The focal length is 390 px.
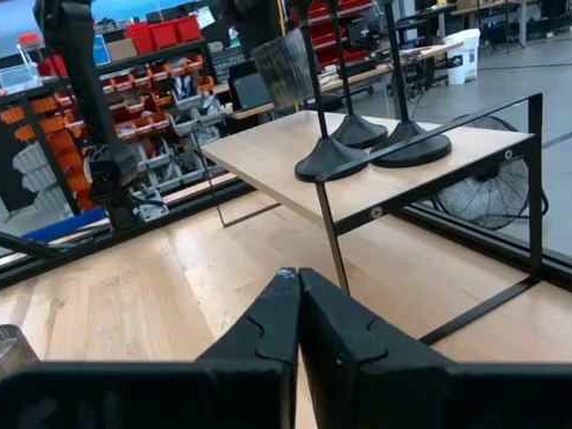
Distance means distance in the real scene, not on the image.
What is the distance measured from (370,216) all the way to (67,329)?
435 millimetres

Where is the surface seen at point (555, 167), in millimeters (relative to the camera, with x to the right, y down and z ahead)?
(1607, -281, 2397)

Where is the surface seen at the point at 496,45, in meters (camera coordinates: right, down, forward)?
(2.960, -2.386, 5.613)

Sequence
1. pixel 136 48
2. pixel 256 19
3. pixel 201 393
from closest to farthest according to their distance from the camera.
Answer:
pixel 201 393 → pixel 256 19 → pixel 136 48

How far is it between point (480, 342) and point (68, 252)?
26.25 inches

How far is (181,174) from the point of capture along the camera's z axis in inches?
94.40

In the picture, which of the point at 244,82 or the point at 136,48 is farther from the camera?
the point at 244,82

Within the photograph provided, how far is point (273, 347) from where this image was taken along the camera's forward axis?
6.1 centimetres

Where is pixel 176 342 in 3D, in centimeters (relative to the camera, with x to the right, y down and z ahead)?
(-12.2, 14.3, 41.8)

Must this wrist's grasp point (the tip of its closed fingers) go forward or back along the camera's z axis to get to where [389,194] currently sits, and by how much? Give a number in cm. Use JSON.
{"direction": "forward", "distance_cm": 18.0}

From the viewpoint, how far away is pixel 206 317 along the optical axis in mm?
449

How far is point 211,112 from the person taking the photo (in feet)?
7.590

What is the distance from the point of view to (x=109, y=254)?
681mm

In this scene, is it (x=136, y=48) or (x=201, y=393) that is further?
(x=136, y=48)

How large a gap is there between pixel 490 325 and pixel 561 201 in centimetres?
211.0

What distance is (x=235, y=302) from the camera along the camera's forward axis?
0.463 m

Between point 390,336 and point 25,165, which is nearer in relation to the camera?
point 390,336

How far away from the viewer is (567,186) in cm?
217.0

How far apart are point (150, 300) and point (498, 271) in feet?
1.375

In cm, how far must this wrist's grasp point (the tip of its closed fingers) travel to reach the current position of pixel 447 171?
23.4

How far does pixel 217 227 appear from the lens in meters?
0.680

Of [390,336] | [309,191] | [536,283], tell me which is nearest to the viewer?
[390,336]

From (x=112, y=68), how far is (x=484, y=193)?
2.019 metres

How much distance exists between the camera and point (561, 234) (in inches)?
71.54

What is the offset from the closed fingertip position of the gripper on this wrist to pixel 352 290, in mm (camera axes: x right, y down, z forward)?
(71, 66, 327)

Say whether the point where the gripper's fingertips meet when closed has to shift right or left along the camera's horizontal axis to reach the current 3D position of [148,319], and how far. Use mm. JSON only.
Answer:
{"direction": "left", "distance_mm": 176}

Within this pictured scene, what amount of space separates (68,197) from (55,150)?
33.0 cm
